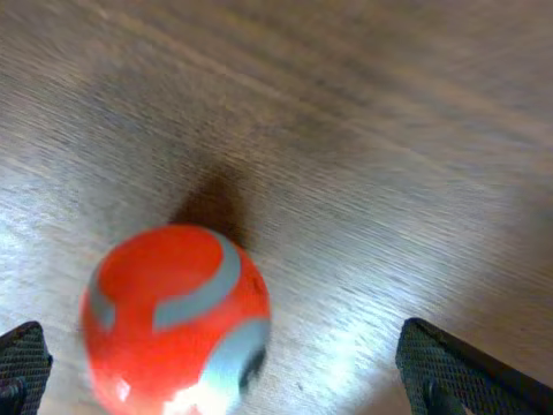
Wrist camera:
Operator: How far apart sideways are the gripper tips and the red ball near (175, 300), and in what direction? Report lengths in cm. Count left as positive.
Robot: 1.2
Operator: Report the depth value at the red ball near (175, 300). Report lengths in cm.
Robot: 9.3
